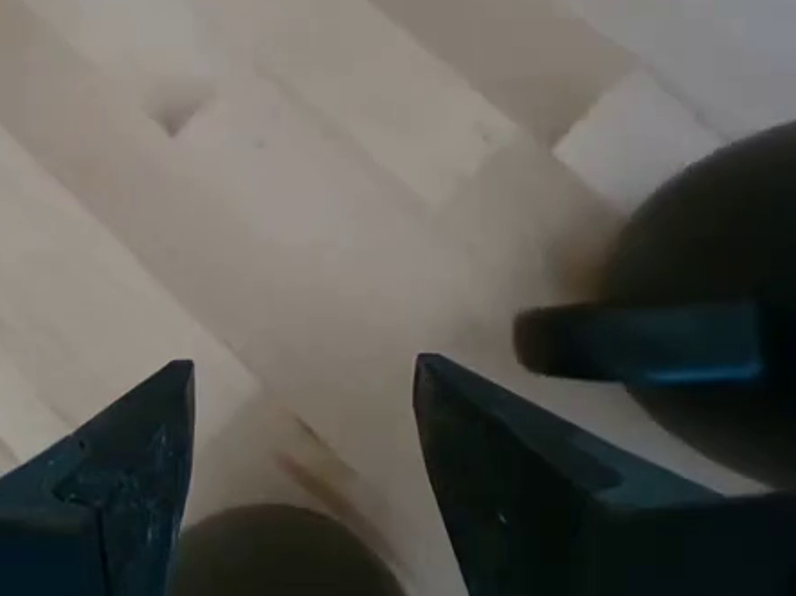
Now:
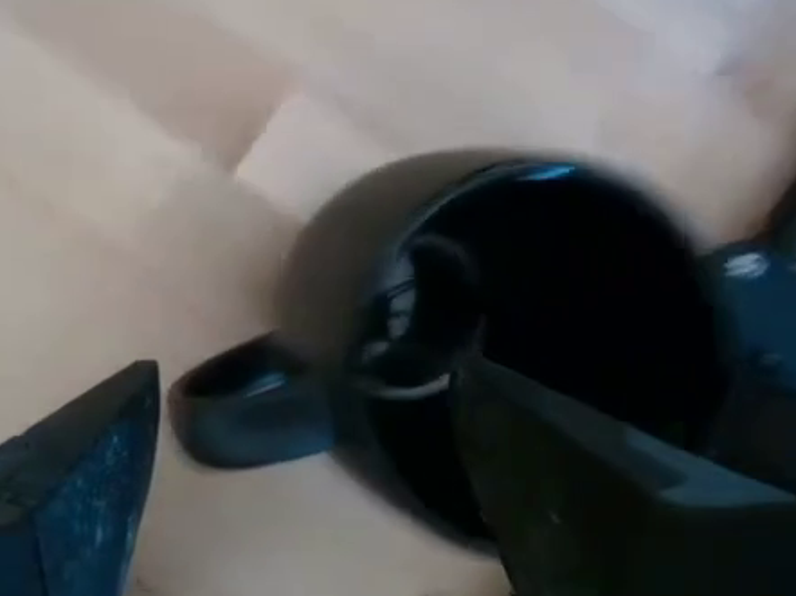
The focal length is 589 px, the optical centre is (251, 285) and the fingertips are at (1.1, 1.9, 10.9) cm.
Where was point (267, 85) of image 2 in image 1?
[598, 72]
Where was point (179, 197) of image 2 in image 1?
[494, 168]
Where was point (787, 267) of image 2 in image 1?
out of view
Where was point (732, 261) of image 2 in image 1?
out of view
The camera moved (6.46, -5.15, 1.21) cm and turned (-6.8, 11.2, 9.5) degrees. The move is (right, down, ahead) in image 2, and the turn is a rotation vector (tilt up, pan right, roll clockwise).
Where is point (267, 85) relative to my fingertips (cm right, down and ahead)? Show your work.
In image 1: (598, 72)
Lens distortion: small
Without the rotation = (598, 72) rotated by (6.8, -11.2, -9.5) degrees = (429, -33)
Disparity in x = 429 − 267 = 162 px
Pixels from centre = 429 − 251 = 178 px
Depth = (focal length × move right − pixels from centre × move ahead) ÷ disparity = (589 × 6.46 − 178 × 1.21) ÷ 162 = (3804.94 − 215.38) ÷ 162 = 3589.56 ÷ 162 = 22.2 cm
Right of the camera = (x − centre x) × depth ÷ focal length = (267 − 251) × 22.2 ÷ 589 = 0.6 cm
Down from the camera = (y − centre y) × depth ÷ focal length = (85 − 285) × 22.2 ÷ 589 = -7.5 cm
From the fingertips = (right, down, depth) − fingertips = (0.6, -7.5, 22.2) − (1.1, 1.9, 10.9) = (-0.5, -9.4, 11.3) cm
Between the fingers? no
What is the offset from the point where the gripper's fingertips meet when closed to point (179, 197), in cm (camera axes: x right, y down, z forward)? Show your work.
In image 1: (494, 168)
Lens distortion: small
Without the rotation = (494, 168) rotated by (6.8, -11.2, -9.5) degrees = (347, 73)
Disparity in x = 347 − 179 = 168 px
Pixels from centre = 347 − 251 = 96 px
Depth = (focal length × move right − pixels from centre × move ahead) ÷ disparity = (589 × 6.46 − 96 × 1.21) ÷ 168 = (3804.94 − 116.16) ÷ 168 = 3688.78 ÷ 168 = 22.0 cm
Right of the camera = (x − centre x) × depth ÷ focal length = (179 − 251) × 22.0 ÷ 589 = -2.7 cm
Down from the camera = (y − centre y) × depth ÷ focal length = (197 − 285) × 22.0 ÷ 589 = -3.3 cm
From the fingertips = (right, down, depth) − fingertips = (-2.7, -3.3, 22.0) − (1.1, 1.9, 10.9) = (-3.8, -5.2, 11.1) cm
Between the fingers? no
